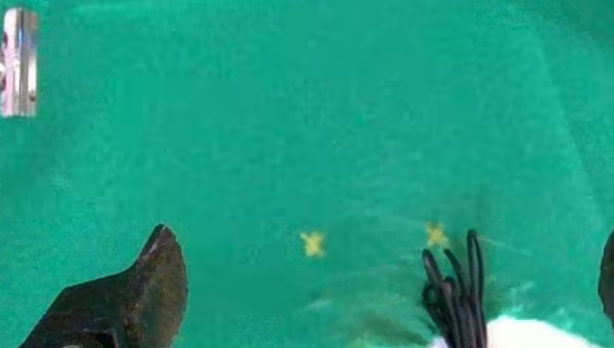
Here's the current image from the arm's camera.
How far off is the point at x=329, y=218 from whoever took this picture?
0.359 m
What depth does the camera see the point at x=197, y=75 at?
0.400 m
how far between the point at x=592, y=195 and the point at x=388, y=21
0.165 m
